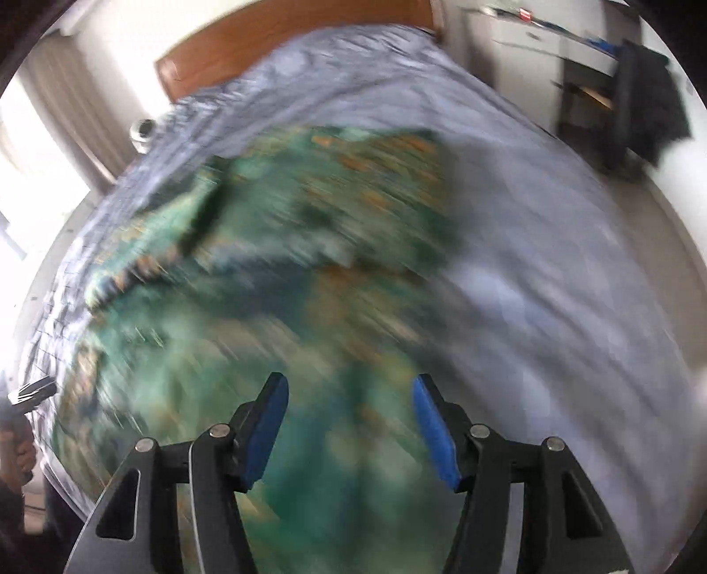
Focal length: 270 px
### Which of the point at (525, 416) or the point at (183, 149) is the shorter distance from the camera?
the point at (525, 416)

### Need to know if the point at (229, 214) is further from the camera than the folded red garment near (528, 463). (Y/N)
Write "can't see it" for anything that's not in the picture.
can't see it

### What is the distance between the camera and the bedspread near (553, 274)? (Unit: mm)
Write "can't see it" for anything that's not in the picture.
180 mm

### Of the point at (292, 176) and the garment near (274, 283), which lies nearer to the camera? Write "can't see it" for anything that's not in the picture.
the garment near (274, 283)

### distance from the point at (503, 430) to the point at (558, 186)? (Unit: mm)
267 mm

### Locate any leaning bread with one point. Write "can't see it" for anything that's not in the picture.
can't see it

